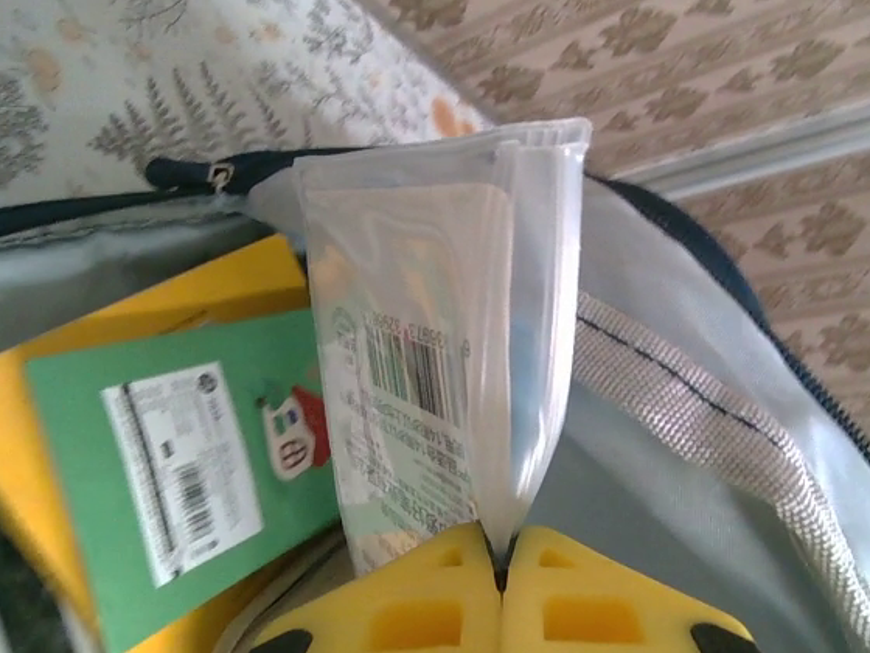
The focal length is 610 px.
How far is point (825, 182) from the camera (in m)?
0.738
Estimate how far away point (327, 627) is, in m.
0.064
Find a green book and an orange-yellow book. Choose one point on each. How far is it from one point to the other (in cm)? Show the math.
Green book: at (190, 445), depth ~ 20.0 cm
Orange-yellow book: at (252, 282), depth ~ 24.7 cm
Gap across the image ~ 5.9 cm
Depth gap = 24.7 - 20.0 = 4.7 cm
Distance = sqrt(gap across the image**2 + depth gap**2) = sqrt(5.9**2 + 4.7**2) = 7.5 cm
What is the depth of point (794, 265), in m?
0.739
